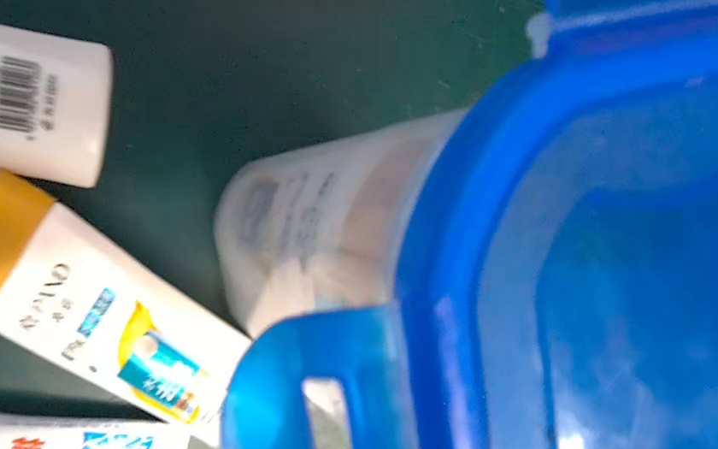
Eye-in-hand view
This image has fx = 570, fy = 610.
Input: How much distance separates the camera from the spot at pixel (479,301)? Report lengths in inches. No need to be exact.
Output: Estimated at 3 inches.
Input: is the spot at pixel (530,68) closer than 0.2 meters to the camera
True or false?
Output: True
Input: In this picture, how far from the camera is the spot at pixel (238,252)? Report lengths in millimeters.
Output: It's about 174 millimeters away.
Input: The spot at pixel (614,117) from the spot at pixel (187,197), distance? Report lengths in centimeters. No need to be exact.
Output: Around 15 centimeters, point to point.
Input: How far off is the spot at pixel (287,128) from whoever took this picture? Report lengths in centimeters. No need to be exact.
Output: Close to 21 centimeters.
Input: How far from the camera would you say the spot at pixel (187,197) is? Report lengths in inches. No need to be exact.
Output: The camera is 8 inches from the spot at pixel (187,197).
